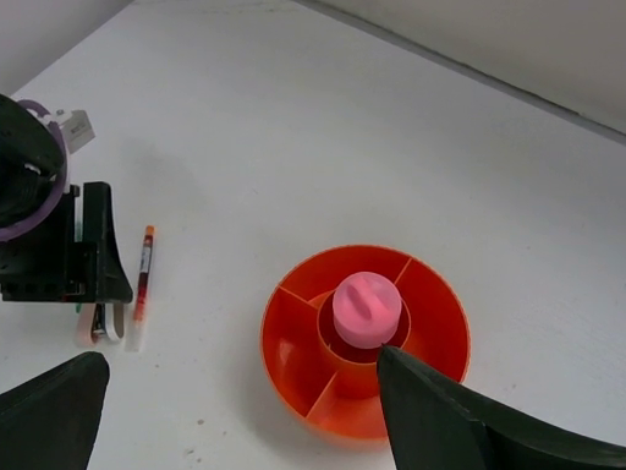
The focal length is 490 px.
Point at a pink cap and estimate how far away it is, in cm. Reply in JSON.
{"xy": [368, 302], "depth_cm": 28.6}
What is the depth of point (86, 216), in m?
0.384
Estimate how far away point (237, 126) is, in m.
0.574
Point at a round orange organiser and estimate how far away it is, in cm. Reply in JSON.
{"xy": [333, 373], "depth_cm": 33.8}
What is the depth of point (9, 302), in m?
0.515
